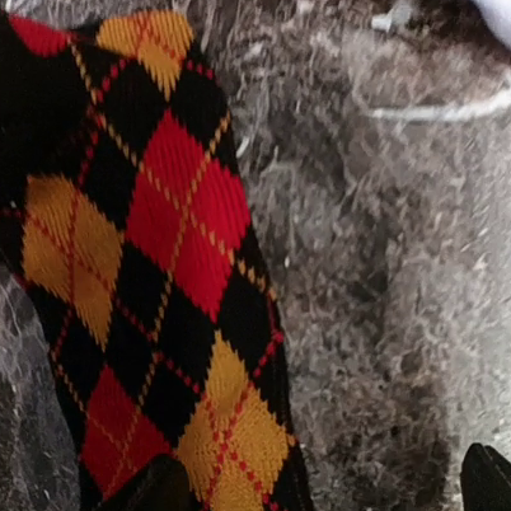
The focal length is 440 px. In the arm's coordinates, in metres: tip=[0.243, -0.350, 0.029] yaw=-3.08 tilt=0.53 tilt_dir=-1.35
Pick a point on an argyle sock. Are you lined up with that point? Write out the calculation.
Argyle sock: at (149, 281)
Where the gripper would land: (332, 449)
Gap right in the picture ≈ -0.047 m
Gap up in the picture ≈ 0.047 m
Picture right, in the arm's axes = (cos(yaw), sin(yaw)) = (cos(-3.08), sin(-3.08)) = (-0.998, -0.062)
Picture up, in the arm's axes = (-sin(yaw), cos(yaw)) = (0.062, -0.998)
Move = gap right × picture right + gap up × picture up = -0.047 × (-0.998, -0.062) + 0.047 × (0.062, -0.998) = (0.050, -0.044) m
Target = tip + move = (0.243, -0.350) + (0.050, -0.044) = (0.293, -0.394) m
Distance to move = √(0.050² + (-0.044)²) = 0.067 m
Lined up (within 0.02 m)? 0.067 ≥ 0.02, so no
